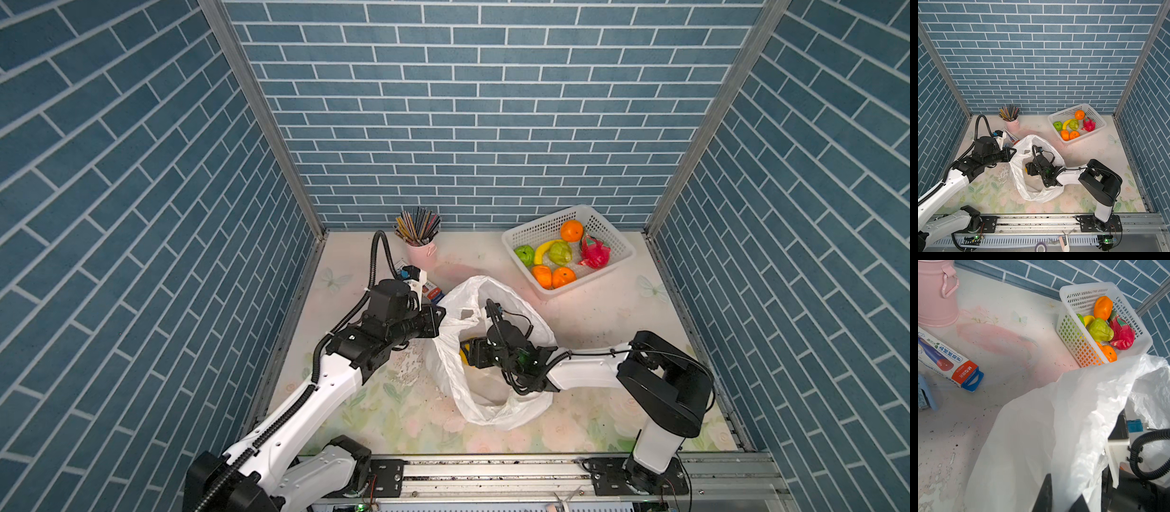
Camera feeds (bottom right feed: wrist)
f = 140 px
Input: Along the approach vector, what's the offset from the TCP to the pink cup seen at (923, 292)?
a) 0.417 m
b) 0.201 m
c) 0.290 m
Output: b)
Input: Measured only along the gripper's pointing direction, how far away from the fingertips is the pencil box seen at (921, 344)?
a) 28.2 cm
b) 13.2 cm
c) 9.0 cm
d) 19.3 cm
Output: d)
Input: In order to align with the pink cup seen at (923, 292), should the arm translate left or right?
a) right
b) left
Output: b)
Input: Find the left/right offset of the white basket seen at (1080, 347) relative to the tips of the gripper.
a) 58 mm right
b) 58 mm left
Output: a)
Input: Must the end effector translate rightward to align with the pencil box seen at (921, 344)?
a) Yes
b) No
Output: b)
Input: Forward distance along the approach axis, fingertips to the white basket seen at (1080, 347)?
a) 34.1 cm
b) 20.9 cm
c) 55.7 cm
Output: a)
